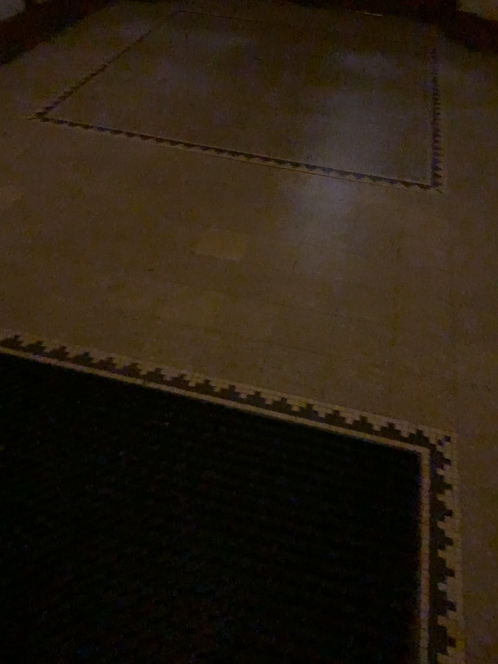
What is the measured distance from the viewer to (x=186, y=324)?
188cm

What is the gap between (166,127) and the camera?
2.98 meters

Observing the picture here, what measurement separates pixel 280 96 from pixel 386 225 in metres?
1.45

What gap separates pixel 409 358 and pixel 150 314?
886mm

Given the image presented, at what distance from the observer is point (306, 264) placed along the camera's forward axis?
2.17 m

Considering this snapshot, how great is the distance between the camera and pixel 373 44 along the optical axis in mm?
4293

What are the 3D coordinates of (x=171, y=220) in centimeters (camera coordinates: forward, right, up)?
(232, -32, 44)

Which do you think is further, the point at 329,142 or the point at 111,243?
the point at 329,142

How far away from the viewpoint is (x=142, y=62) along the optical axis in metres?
3.66

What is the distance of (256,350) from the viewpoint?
1807mm

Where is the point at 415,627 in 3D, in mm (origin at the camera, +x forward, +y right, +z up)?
(1216, 368, -667)

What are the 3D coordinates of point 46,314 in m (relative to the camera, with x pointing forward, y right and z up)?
(1.86, -0.68, 0.04)

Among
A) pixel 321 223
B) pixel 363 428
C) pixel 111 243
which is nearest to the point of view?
pixel 363 428

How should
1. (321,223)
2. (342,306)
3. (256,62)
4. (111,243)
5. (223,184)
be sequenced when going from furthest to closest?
(256,62) > (223,184) > (321,223) > (111,243) > (342,306)

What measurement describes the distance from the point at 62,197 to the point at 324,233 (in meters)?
1.15

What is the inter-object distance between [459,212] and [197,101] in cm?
167

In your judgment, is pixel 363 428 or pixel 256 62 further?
pixel 256 62

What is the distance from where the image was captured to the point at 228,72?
3635 mm

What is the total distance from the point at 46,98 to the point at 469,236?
95.1 inches

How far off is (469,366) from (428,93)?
2487 millimetres

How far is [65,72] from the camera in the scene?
3.44 metres

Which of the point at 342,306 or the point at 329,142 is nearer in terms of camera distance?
the point at 342,306

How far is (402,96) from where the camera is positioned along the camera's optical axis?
3.55m
